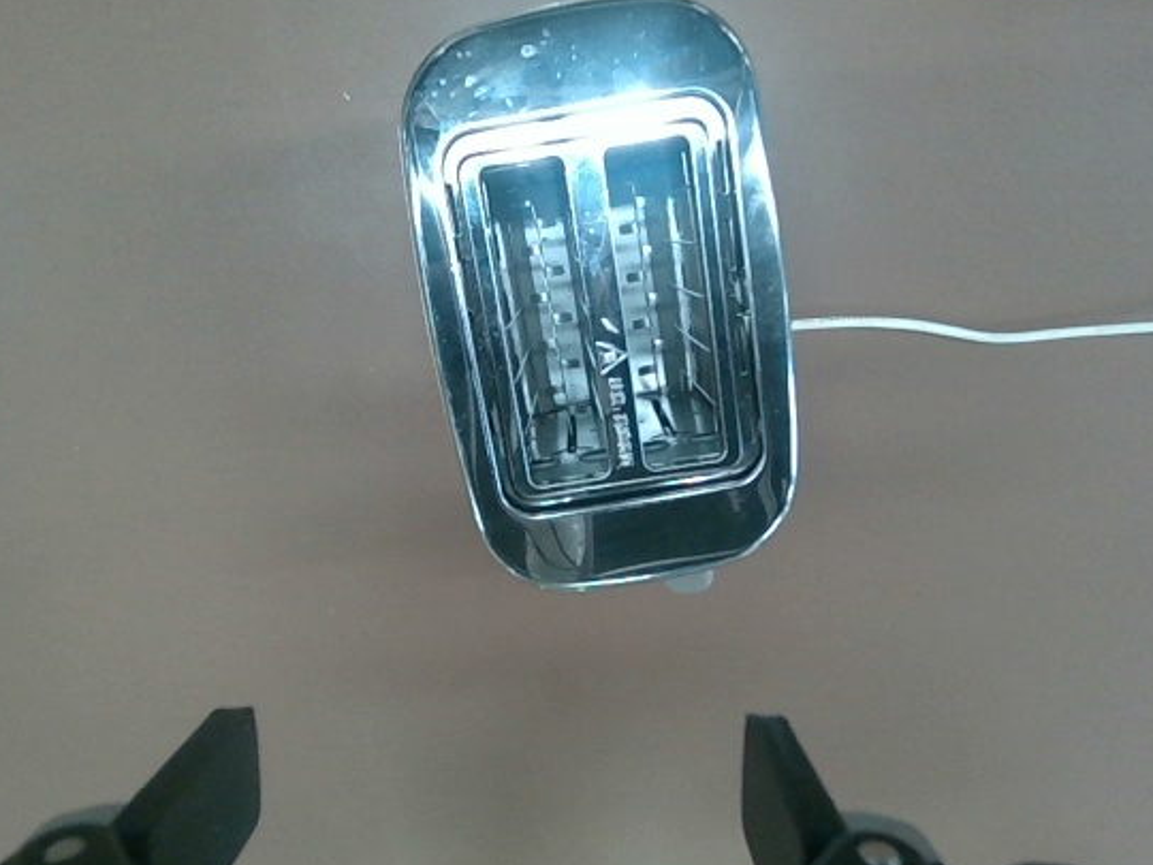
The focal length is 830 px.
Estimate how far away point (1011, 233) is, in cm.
52.3
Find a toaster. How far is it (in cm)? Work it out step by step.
Position in the image: (598, 379)
Edge pixels: (564, 7), (644, 580)
Size in the image = √((644 - 564)² + (580 - 7)²) = 579 px
Actual size ≈ 24.6 cm
Distance = focal length · actual size / size in the image = 830 · 24.6 / 579 = 35.3 cm
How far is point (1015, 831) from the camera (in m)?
0.622
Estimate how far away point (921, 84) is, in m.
0.503
